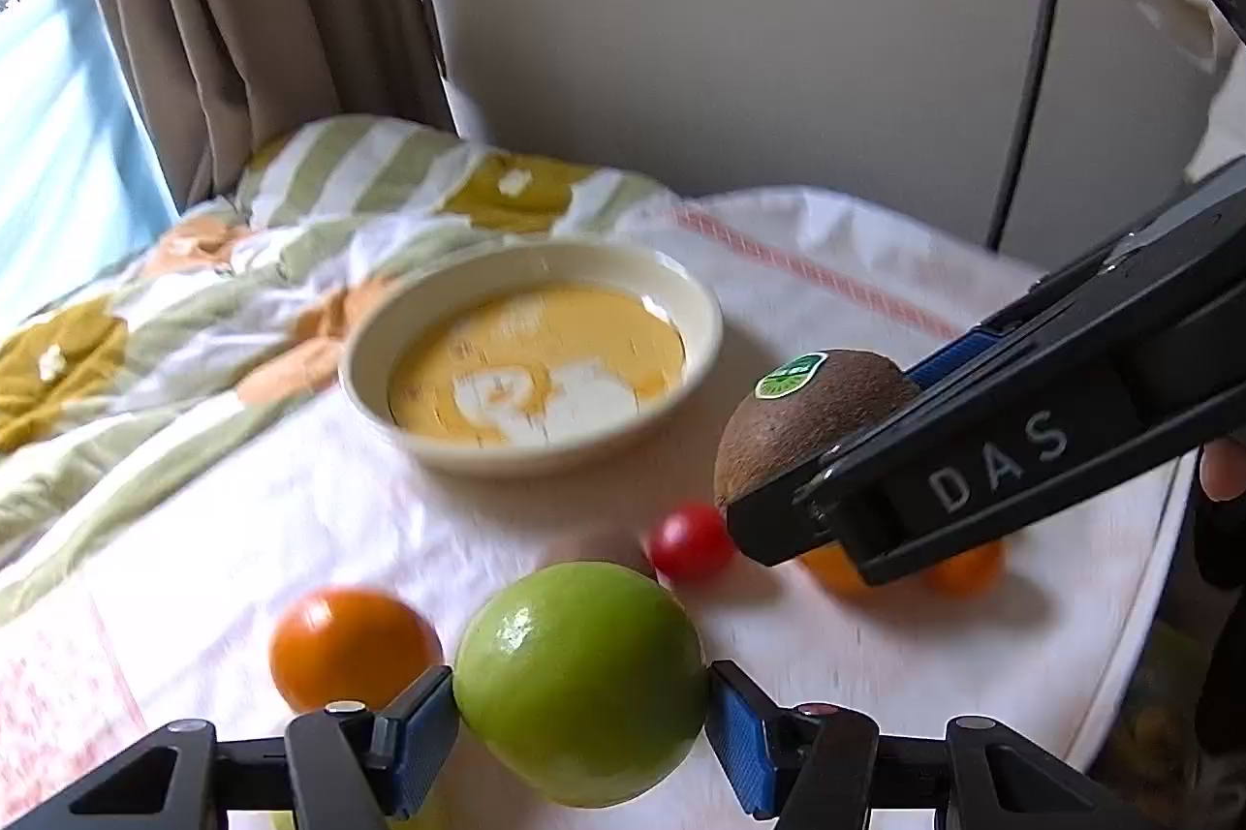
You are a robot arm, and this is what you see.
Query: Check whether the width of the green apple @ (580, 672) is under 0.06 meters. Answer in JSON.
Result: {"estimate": true}
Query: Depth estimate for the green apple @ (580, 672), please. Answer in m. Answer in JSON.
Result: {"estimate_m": 0.123}
